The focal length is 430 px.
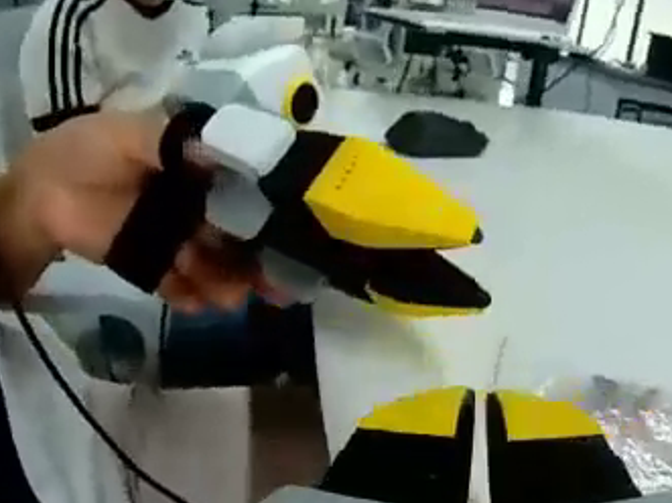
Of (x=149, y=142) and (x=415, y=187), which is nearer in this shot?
(x=415, y=187)

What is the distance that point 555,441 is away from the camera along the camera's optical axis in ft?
0.251

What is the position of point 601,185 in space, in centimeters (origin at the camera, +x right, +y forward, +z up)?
(25.4, 35.2, 6.1)

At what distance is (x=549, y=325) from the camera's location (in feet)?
0.625

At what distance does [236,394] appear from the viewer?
0.345 m

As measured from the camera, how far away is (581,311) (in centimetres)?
19.8

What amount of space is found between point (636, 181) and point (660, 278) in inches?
8.14

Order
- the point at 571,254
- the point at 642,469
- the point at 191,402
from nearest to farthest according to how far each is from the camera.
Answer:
1. the point at 642,469
2. the point at 571,254
3. the point at 191,402

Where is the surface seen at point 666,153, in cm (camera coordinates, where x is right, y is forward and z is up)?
(47.7, 47.8, 13.7)

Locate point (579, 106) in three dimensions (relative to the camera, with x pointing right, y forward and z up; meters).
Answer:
(1.327, 2.000, 0.805)

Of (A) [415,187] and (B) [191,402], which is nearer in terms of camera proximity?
(A) [415,187]

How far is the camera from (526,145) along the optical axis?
450 mm

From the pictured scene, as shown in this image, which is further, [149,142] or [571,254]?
[571,254]

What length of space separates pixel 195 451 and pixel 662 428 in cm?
29.8

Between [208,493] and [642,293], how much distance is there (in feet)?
1.038

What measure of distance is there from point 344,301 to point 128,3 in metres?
0.539

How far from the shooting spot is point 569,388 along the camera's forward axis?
6.08 inches

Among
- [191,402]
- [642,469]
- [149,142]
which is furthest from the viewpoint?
[191,402]

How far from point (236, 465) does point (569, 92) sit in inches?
98.54

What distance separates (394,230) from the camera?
128 millimetres

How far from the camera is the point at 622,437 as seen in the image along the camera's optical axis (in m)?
0.128

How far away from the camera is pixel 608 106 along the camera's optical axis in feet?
5.990

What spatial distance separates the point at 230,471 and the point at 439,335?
0.656 ft
